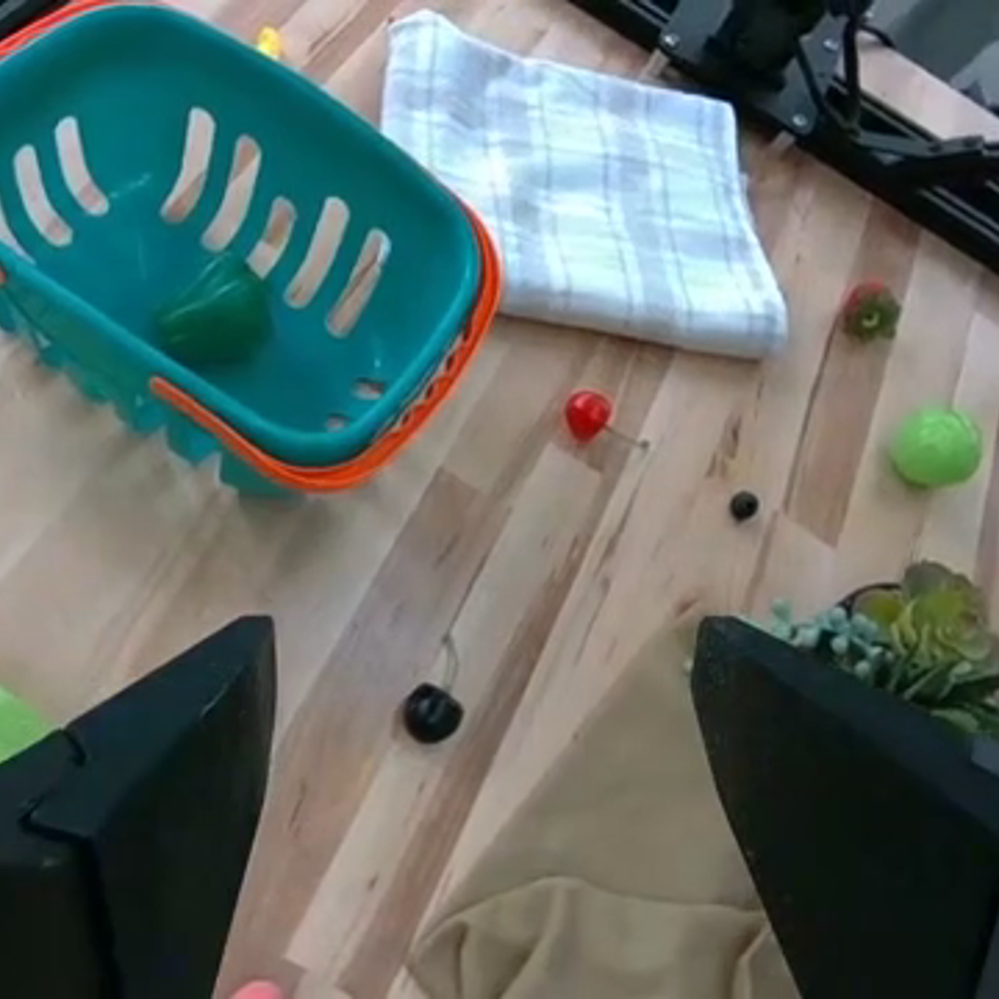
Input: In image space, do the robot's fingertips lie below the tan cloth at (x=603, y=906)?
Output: no
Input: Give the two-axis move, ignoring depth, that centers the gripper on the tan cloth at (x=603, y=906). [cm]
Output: right: 6.7, down: 23.7
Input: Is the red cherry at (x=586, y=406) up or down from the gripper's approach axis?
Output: down
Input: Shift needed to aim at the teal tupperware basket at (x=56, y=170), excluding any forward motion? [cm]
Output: left: 18.3, up: 6.1
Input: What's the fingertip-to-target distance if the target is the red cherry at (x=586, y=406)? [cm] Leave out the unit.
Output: 39.4
